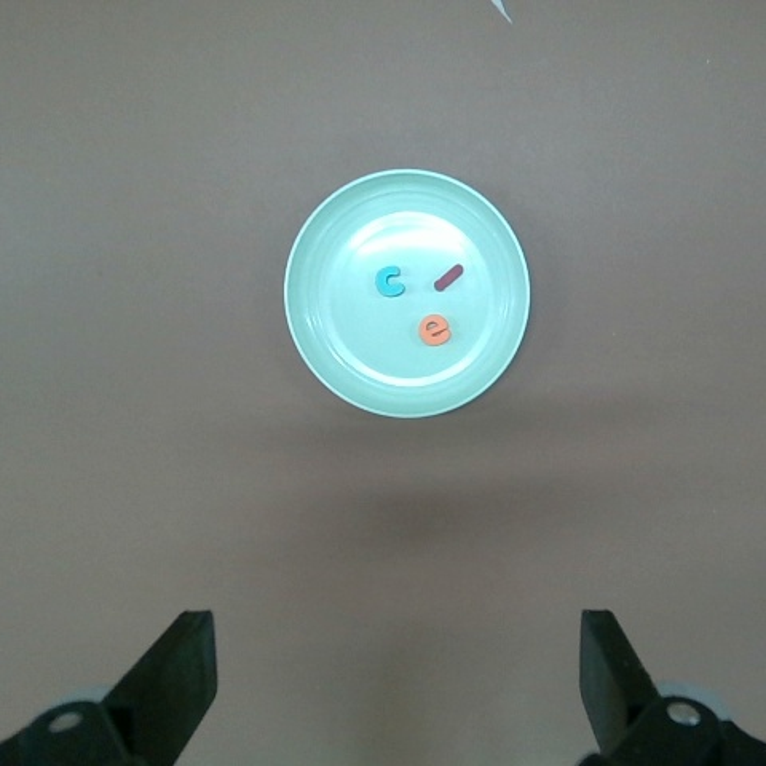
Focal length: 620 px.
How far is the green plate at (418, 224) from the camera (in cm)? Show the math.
Actual size ≈ 19.6 cm
Edge pixels: (319, 206), (493, 380)
Apparent size = √((493 - 319)² + (380 - 206)²) = 246 px
Distance from the camera = focal length × actual size / apparent size = 620 × 19.6 / 246 = 49.4 cm
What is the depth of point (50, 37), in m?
0.49
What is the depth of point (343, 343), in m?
0.52
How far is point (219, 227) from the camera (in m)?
0.51
